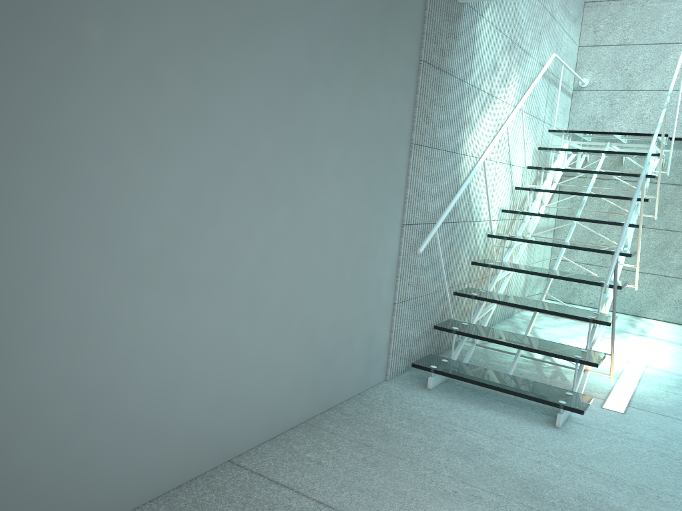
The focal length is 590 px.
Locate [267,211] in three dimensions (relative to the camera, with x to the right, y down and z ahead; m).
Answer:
(-0.26, -0.08, 2.06)

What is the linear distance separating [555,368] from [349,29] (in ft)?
7.76

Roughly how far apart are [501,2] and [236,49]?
2427mm

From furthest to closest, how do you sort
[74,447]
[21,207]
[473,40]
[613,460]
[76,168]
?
1. [473,40]
2. [613,460]
3. [74,447]
4. [76,168]
5. [21,207]

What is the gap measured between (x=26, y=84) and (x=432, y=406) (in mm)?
2141

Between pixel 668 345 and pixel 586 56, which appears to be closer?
pixel 668 345

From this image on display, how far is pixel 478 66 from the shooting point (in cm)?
349

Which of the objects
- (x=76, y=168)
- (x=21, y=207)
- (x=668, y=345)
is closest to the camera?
(x=21, y=207)

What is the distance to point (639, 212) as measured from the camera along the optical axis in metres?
4.09

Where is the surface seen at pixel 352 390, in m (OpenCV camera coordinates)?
(0.05, 0.73, 2.76)

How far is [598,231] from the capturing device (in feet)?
18.0

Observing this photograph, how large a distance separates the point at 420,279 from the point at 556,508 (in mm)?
1441

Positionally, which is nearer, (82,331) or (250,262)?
(82,331)

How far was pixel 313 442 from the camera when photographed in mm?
2261

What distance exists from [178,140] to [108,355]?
62cm

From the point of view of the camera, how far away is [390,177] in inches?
110

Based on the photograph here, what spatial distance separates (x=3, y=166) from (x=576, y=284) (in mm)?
5295

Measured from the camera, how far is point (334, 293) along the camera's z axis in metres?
2.50

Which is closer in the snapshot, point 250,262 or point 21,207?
point 21,207

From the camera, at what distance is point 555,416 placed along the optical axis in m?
2.77

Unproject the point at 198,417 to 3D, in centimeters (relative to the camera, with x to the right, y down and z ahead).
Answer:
(-46, 59, 191)

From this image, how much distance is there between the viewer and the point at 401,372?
10.4 feet

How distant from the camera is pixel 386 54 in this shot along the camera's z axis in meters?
2.60
